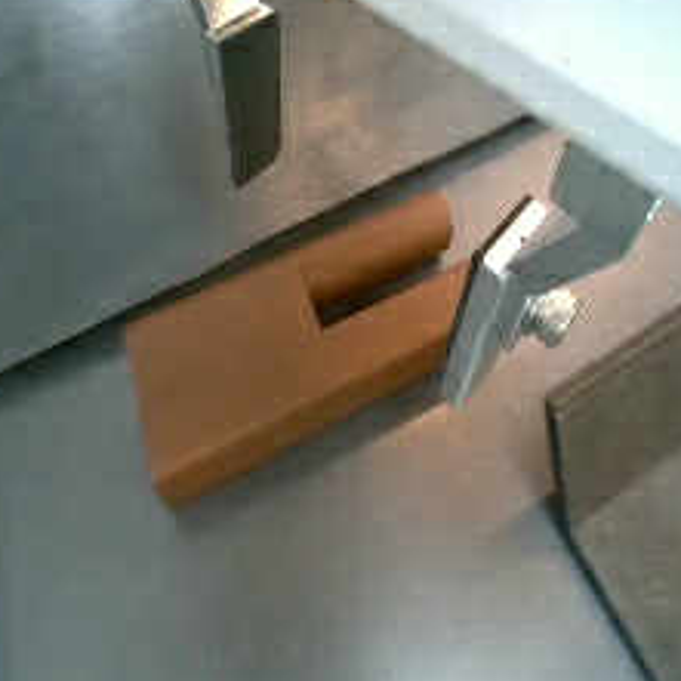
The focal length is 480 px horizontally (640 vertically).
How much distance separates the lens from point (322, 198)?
9.54 inches

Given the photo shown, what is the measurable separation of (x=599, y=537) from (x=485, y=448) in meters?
0.05

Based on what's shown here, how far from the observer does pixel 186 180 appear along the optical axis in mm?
220

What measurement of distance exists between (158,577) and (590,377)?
166mm

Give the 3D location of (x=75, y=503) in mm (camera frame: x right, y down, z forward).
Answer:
(-107, 49, 187)

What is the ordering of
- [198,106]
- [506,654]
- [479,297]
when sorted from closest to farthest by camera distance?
[479,297] < [506,654] < [198,106]

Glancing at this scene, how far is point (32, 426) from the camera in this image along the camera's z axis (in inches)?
7.92

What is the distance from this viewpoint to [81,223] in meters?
0.21

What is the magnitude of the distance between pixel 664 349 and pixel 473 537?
3.42 inches

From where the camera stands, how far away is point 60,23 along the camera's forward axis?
198 millimetres

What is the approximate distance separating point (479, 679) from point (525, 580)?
3.2 cm

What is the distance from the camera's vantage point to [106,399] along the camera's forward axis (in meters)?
0.21

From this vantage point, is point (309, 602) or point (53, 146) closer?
point (309, 602)

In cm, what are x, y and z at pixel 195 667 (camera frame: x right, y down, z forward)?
(-5.0, 8.6, 16.3)

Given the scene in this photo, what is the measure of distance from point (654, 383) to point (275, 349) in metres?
0.14

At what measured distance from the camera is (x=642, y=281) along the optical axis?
23.9 centimetres

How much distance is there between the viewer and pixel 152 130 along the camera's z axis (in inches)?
8.41

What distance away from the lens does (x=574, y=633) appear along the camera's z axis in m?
0.17

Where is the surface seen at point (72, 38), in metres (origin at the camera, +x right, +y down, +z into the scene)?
(-0.115, -0.097, 0.200)

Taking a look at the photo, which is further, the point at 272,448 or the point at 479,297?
the point at 272,448

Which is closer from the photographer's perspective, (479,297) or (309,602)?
(479,297)

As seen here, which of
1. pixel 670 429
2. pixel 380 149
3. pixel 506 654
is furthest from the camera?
pixel 380 149

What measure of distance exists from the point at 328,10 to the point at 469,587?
0.20m
